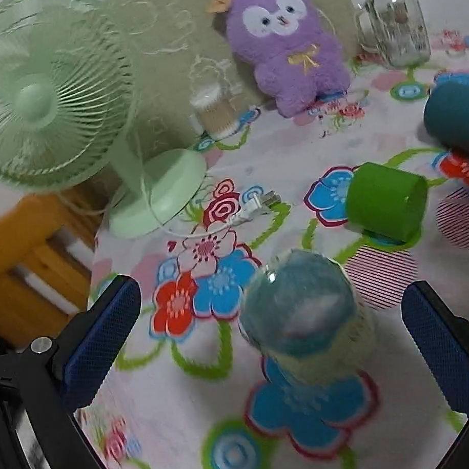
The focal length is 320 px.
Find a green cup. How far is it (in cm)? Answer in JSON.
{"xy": [387, 201], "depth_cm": 20.2}
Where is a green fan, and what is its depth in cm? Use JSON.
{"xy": [45, 83], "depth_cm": 21.9}
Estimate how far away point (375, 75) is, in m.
0.431
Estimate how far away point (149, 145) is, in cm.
49.5
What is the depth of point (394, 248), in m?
0.218
